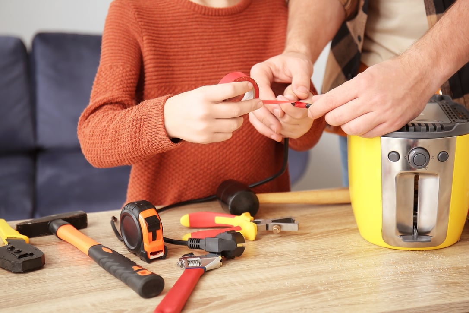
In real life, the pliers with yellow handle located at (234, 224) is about two hundred millimetres long.
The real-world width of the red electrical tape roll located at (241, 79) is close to sixty-five millimetres.
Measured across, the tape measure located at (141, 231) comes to sixty-nine millimetres.
